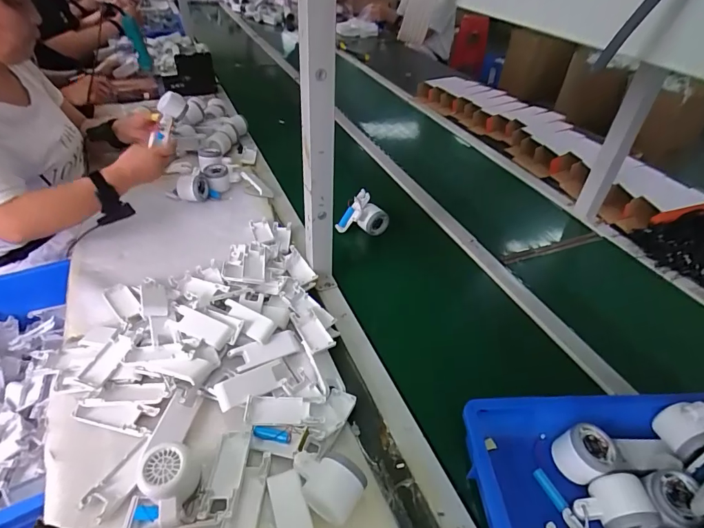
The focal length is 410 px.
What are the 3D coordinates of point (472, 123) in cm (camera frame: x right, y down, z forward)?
(42.6, -49.7, 145.7)

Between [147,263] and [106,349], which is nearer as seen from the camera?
[106,349]

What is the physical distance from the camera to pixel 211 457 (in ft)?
1.660

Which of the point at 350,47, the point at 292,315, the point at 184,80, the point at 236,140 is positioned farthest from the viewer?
the point at 350,47

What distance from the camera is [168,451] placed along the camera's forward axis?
460 millimetres

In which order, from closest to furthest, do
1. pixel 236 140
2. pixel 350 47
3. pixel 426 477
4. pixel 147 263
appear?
pixel 426 477
pixel 147 263
pixel 236 140
pixel 350 47

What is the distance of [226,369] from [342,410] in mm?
177

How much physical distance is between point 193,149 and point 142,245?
39.8 cm

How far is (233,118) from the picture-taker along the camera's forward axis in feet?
3.971

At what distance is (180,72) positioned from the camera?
1.440 metres

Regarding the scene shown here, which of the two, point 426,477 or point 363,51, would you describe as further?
point 363,51

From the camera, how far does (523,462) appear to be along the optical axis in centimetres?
52.4

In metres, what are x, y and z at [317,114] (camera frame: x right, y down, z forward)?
(-0.050, -0.216, 0.594)

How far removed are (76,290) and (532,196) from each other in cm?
105.8

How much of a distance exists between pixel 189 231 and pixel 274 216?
0.184 meters

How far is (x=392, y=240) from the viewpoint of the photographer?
102.9 cm

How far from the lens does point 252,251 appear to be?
2.453 ft

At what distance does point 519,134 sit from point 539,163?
13.6cm

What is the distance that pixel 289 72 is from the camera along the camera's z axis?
1680mm

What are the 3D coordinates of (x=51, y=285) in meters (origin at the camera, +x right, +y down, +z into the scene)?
(-0.623, 0.044, 0.852)

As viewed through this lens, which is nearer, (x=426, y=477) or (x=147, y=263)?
(x=426, y=477)

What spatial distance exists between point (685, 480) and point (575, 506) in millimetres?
130

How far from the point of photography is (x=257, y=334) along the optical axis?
617mm
